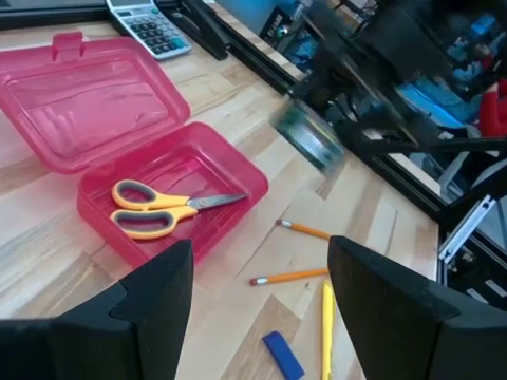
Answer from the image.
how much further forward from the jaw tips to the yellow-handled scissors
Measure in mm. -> Roughly 261 mm.
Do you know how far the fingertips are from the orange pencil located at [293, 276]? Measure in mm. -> 330 mm, roughly.
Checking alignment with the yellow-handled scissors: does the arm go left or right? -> Left, as far as I can tell.
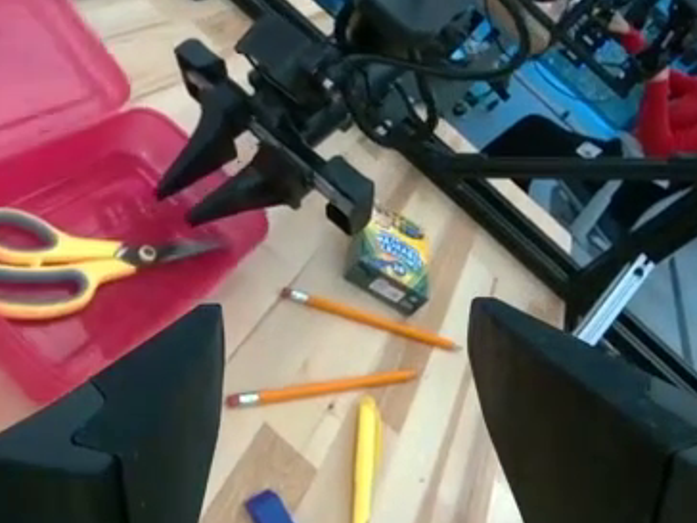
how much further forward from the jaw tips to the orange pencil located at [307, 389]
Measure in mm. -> Roughly 268 mm.
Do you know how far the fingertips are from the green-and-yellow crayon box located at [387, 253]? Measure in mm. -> 447 mm, roughly.
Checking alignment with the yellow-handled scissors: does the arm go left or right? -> Left, as far as I can tell.
